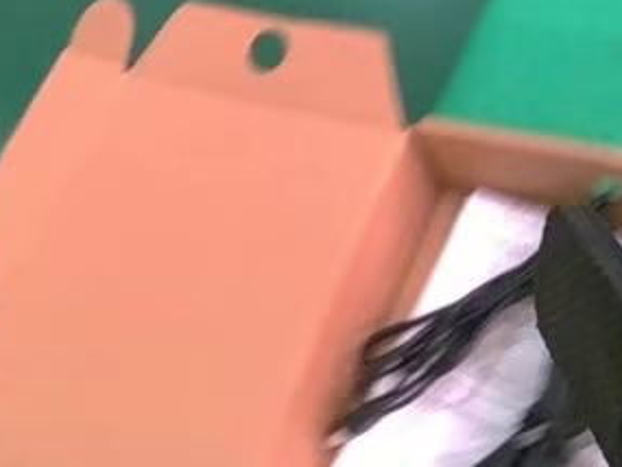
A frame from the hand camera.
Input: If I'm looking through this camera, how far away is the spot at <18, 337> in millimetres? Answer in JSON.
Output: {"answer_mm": 478}
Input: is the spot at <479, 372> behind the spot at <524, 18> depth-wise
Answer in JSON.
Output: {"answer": false}
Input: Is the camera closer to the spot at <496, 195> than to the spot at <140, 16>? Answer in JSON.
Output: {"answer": true}
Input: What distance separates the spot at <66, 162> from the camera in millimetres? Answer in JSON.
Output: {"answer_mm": 518}
